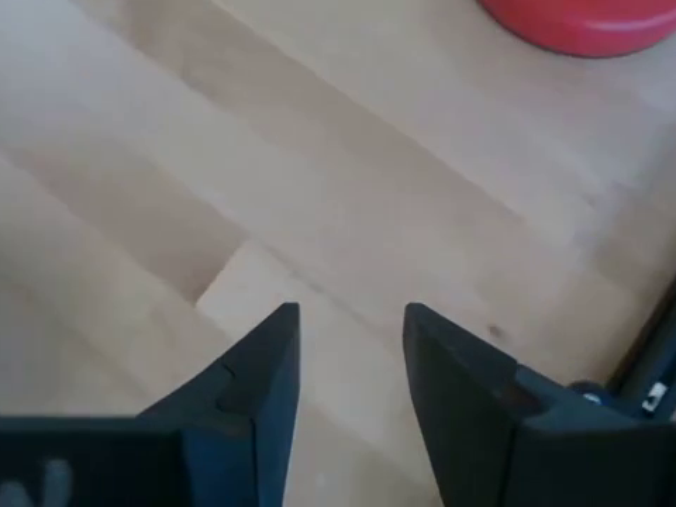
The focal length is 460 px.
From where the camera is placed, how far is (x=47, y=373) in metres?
0.230

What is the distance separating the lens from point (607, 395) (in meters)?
0.216

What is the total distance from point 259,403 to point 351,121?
0.217 m

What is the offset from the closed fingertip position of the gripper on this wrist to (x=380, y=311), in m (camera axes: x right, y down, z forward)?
(0.017, 0.011, 0.131)

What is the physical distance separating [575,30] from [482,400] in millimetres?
252

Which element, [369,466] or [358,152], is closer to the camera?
[369,466]

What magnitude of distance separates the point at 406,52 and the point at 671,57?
0.149 meters

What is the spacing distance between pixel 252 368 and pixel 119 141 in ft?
0.740

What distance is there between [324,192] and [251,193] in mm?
40

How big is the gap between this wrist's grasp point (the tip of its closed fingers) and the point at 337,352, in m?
0.131

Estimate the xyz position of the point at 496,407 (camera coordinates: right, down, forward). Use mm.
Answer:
(23, 22, 66)

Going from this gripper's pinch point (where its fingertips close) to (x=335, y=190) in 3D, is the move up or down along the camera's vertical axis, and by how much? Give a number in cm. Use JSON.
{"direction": "up", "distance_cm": 5.3}

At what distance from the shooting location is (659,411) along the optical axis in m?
0.219

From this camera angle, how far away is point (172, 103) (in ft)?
0.836

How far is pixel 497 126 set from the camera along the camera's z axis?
0.257m

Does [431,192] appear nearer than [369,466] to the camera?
No

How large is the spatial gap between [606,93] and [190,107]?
0.763ft

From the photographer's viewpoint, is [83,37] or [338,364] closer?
[338,364]

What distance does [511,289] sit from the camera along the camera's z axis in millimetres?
244

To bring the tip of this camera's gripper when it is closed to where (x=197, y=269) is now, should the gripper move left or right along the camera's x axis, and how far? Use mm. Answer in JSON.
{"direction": "left", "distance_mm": 80}

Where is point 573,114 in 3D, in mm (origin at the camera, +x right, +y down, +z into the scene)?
(130, -77, 259)

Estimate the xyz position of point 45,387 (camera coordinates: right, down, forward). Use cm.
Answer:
(-15.2, 7.0, 22.9)

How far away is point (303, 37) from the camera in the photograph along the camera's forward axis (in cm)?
26.3

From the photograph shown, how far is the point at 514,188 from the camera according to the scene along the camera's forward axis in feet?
0.828

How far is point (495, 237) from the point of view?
0.248m
